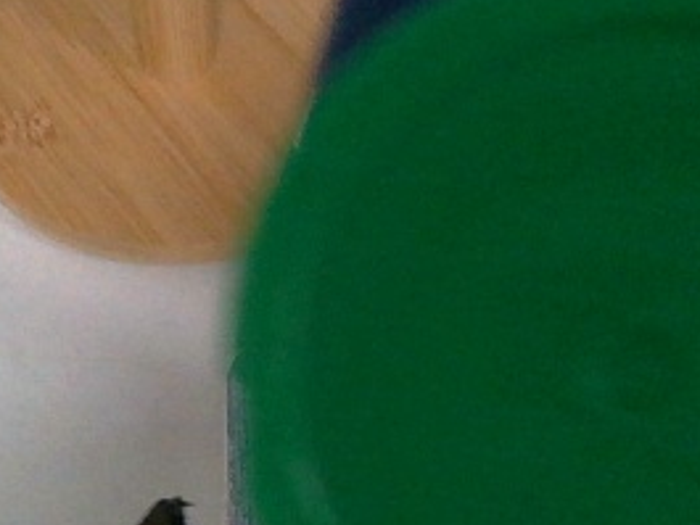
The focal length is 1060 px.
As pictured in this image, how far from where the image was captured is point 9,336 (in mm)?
255

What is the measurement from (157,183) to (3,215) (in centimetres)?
4.4

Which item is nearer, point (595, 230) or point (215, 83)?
point (595, 230)

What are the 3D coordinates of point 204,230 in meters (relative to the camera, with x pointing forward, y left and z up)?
(0.261, 0.036, 0.008)

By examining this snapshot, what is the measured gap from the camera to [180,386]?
253mm

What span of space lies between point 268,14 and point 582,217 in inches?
9.92

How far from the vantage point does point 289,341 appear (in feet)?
0.186

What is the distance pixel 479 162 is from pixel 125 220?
0.693 ft

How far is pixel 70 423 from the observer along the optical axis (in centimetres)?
24.5

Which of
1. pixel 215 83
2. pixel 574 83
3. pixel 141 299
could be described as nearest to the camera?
pixel 574 83

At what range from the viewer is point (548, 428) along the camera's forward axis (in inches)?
2.32

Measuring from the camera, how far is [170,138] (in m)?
0.274

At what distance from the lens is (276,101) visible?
0.283 metres

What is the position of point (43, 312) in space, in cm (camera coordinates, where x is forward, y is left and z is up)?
(26.0, 7.7, -1.3)

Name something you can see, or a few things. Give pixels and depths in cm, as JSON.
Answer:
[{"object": "green cap", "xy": [656, 433], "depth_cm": 5.8}]

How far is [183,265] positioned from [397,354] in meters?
0.216

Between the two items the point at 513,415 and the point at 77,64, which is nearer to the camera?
the point at 513,415

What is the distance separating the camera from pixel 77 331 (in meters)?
0.258
